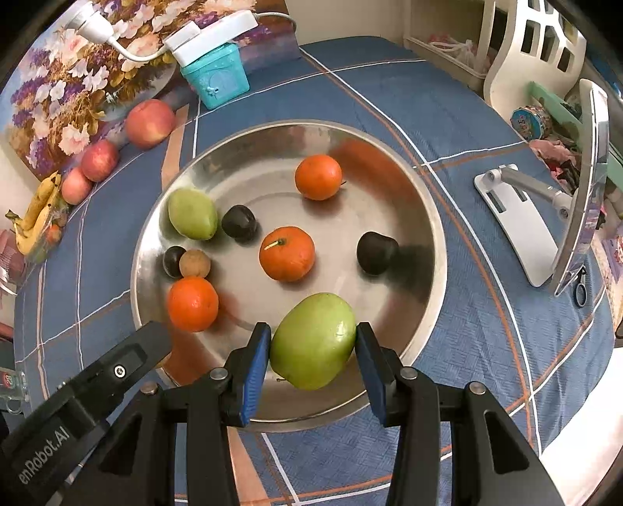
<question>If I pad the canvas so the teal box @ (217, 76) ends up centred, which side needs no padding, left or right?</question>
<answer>right</answer>
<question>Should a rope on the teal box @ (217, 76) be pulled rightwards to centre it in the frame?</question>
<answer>yes</answer>
